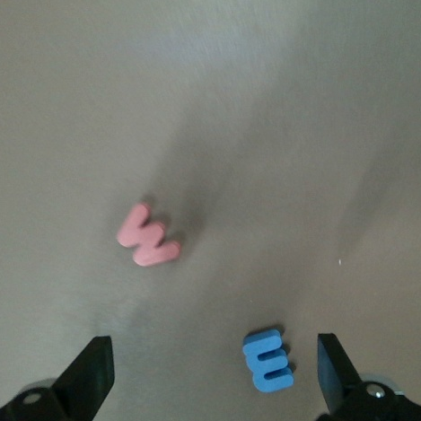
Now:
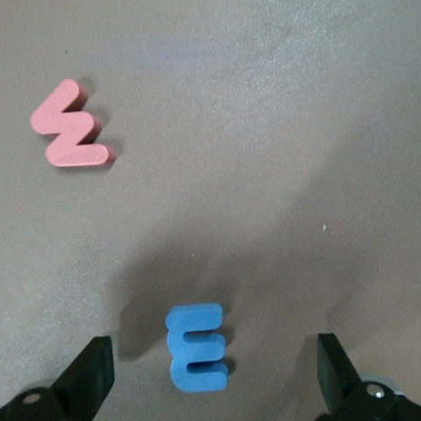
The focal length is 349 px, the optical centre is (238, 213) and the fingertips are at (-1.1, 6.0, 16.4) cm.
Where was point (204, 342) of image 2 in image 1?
[272, 358]
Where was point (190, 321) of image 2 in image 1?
[260, 347]
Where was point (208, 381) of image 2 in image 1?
[280, 382]
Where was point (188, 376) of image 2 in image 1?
[266, 382]
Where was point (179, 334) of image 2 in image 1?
[254, 357]
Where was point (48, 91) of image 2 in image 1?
[125, 215]
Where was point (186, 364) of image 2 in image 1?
[263, 375]
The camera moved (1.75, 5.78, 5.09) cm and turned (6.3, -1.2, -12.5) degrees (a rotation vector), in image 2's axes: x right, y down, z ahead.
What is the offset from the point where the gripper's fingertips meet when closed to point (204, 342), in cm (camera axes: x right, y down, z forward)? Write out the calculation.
In image 1: (272, 358)
Lens distortion: small
Without the rotation = (272, 358) rotated by (-6.3, 1.2, 12.5) degrees = (243, 410)
Shift in y = 410 - 342 = 68 px
Pixels from centre = 410 - 213 = 197 px
Depth = (focal length * move down - pixels from centre * move ahead) / shift = (349 * 5.78 - 197 * 5.09) / 68 = (2017.22 - 1002.73) / 68 = 1014.49 / 68 = 14.9 cm
Right of the camera = (x - centre x) * depth / focal length = (204 - 238) * 14.9 / 349 = -1.5 cm
Down from the camera = (y - centre y) * depth / focal length = (342 - 213) * 14.9 / 349 = 5.5 cm
From the fingertips = (right, down, depth) - fingertips = (-1.5, 5.5, 14.9) - (-1.1, 6.0, 16.4) = (-0.4, -0.5, -1.5) cm
If I closed now, would that point be between the fingertips? yes
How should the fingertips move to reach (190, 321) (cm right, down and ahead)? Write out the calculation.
In image 1: (260, 347)
Lens distortion: small
Without the rotation = (260, 347) rotated by (-6.3, 1.2, 12.5) degrees = (233, 396)
Shift in y = 396 - 321 = 75 px
Pixels from centre = 396 - 213 = 183 px
Depth = (focal length * move down - pixels from centre * move ahead) / shift = (349 * 5.78 - 183 * 5.09) / 75 = (2017.22 - 931.47) / 75 = 1085.75 / 75 = 14.5 cm
Right of the camera = (x - centre x) * depth / focal length = (190 - 238) * 14.5 / 349 = -2.0 cm
Down from the camera = (y - centre y) * depth / focal length = (321 - 213) * 14.5 / 349 = 4.5 cm
From the fingertips = (right, down, depth) - fingertips = (-2.0, 4.5, 14.5) - (-1.1, 6.0, 16.4) = (-0.9, -1.5, -1.9) cm
If I closed now, would that point be between the fingertips? maybe
